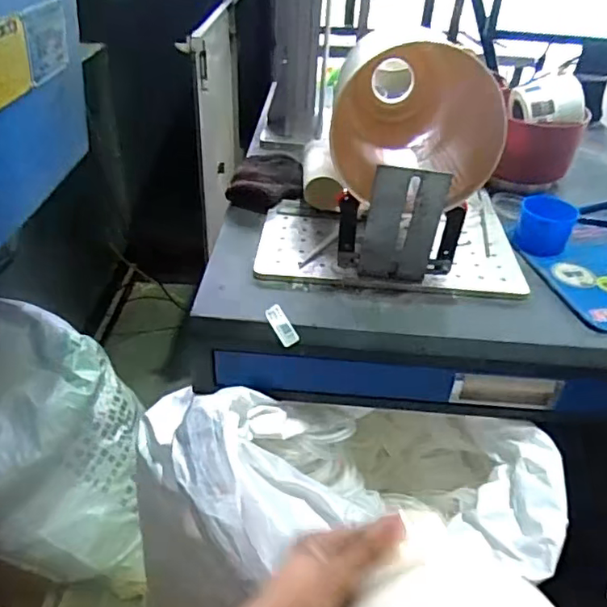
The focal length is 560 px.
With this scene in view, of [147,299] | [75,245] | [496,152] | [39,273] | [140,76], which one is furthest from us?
[147,299]

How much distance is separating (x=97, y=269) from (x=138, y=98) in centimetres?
47.8

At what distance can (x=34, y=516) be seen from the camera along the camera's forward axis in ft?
2.904

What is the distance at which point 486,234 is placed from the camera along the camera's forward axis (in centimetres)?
67.3

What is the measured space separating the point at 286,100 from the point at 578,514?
2.632ft

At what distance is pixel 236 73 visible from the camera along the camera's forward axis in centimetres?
143.0

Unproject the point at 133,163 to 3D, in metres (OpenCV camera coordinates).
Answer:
(-0.481, -0.396, 1.578)

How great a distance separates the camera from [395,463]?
67.7 cm

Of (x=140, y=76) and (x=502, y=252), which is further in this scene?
(x=140, y=76)

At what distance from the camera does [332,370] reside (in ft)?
1.963

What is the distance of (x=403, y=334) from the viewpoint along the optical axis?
0.554m

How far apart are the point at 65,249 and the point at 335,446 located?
898mm

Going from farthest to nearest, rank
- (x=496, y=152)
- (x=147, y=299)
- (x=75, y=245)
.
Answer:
(x=147, y=299), (x=75, y=245), (x=496, y=152)

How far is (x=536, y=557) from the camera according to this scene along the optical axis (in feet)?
1.639

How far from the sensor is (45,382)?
870 mm

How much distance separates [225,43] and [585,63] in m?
0.824

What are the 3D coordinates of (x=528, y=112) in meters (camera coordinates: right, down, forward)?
(0.286, -0.243, 0.709)

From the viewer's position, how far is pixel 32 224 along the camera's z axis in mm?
1131

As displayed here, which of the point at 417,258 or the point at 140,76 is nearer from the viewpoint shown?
the point at 417,258

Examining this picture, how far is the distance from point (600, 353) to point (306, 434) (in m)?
0.305

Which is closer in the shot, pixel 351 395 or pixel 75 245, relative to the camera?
pixel 351 395

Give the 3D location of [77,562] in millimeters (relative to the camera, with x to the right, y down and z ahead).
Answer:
(-371, 425, 917)

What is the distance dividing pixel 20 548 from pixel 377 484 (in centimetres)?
59.6
